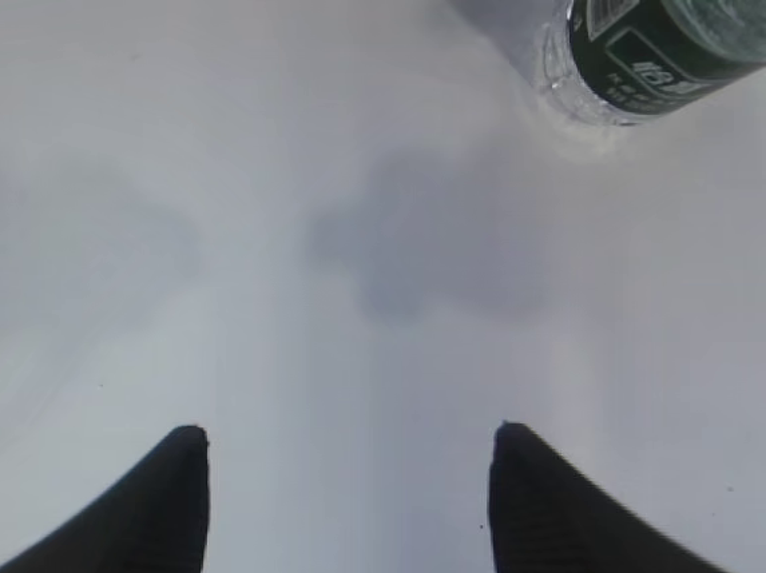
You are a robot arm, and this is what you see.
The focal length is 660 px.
Operator: Determine the lateral and vertical displacement of the end effector required to align it with the bottle in the gripper frame.
Robot: Right by 9.0 centimeters and up by 6.8 centimeters.
Operator: How far does the hand have to reach forward to get level with the bottle?
Robot: 12.8 centimeters.
